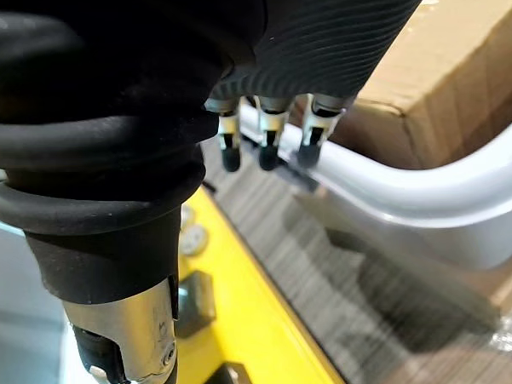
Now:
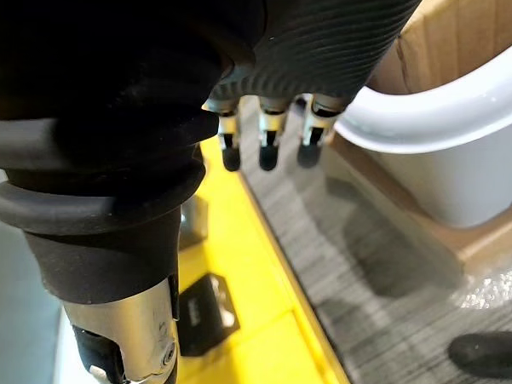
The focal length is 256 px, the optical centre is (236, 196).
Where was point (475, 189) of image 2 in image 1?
[494, 233]
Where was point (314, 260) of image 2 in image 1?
[335, 321]
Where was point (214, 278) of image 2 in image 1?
[231, 369]
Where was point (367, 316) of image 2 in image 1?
[408, 380]
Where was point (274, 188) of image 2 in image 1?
[276, 247]
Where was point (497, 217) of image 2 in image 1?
out of view
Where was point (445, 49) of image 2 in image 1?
[448, 118]
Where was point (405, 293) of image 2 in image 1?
[442, 346]
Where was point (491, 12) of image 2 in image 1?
[484, 78]
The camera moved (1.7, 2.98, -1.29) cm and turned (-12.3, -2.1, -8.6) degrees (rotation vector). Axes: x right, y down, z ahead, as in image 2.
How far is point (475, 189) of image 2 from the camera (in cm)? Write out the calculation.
Same point in image 1: (494, 233)
Lens distortion: small
Corrected for the turn = (494, 233) rotated by (12.3, 2.1, 8.6) degrees = (502, 218)
Parallax in y = 218 - 189 = 29 px
Pixels from centre = 218 - 196 = 22 px
Depth = (focal length · move down - pixels from centre · move ahead) / parallax = (256 · 2.98 - 22 · (-1.29)) / 29 = (762.88 - (-28.38)) / 29 = 791.26 / 29 = 27.3 cm
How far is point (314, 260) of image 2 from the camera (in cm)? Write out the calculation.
Same point in image 1: (335, 321)
Lens distortion: small
Corrected for the turn = (335, 321) rotated by (12.3, 2.1, 8.6) degrees = (323, 273)
Parallax in y = 273 - 260 = 13 px
Pixels from centre = 273 - 196 = 77 px
Depth = (focal length · move down - pixels from centre · move ahead) / parallax = (256 · 2.98 - 77 · (-1.29)) / 13 = (762.88 - (-99.33)) / 13 = 862.21 / 13 = 66.3 cm
